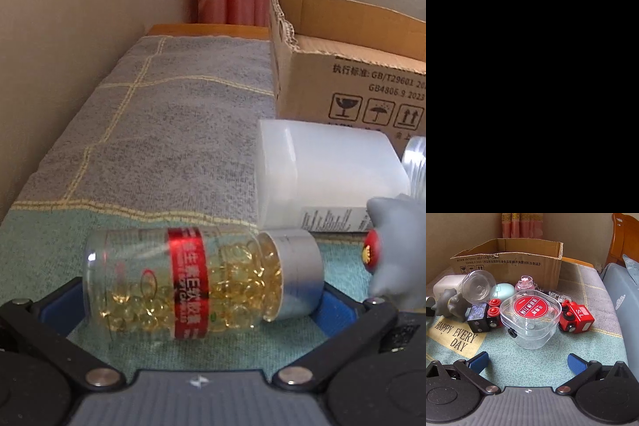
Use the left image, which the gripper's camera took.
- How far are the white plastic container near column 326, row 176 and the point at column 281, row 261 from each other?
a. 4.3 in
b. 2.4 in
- b
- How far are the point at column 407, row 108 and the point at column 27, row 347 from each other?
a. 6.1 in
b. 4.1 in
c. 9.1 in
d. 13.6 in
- c
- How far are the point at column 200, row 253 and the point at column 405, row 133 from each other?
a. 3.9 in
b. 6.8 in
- b
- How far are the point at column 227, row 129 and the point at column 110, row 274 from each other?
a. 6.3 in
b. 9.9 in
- a
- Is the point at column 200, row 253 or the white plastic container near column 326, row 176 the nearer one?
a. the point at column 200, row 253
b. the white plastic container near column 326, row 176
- a
